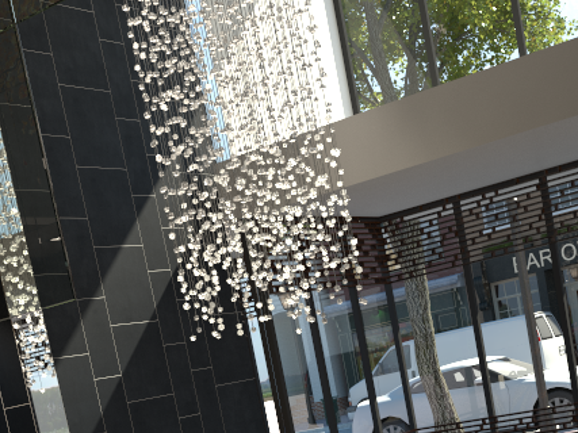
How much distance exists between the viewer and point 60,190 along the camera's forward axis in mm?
8414

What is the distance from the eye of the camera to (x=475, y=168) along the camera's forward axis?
10261 millimetres

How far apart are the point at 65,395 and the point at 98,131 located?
203cm

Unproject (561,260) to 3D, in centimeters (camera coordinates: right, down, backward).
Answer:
(251, 41, -1119)

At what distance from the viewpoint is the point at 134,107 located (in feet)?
30.7

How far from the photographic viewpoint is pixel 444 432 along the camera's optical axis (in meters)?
11.7

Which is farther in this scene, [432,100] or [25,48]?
[432,100]

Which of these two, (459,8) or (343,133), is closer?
(343,133)

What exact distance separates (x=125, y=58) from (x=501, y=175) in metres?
3.58

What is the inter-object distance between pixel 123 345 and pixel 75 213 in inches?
38.1

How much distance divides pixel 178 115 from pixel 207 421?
7.40 ft

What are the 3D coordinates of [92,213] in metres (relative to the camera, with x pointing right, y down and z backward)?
(-1.39, -0.02, -8.64)

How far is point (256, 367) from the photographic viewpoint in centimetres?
988

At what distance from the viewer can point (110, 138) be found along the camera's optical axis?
29.6 ft

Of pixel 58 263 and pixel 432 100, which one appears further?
pixel 432 100

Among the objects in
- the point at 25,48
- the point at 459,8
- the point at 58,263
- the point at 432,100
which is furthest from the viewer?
the point at 459,8

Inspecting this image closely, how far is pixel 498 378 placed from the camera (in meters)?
11.5

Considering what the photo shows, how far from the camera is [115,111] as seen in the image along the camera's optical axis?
916 centimetres

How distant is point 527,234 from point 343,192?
11.3ft

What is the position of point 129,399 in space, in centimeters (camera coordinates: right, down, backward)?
(-115, 128, -843)

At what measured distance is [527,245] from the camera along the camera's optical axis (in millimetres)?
11367

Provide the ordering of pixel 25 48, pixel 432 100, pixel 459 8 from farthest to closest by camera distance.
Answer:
pixel 459 8 > pixel 432 100 > pixel 25 48

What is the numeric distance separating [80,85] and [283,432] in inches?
127
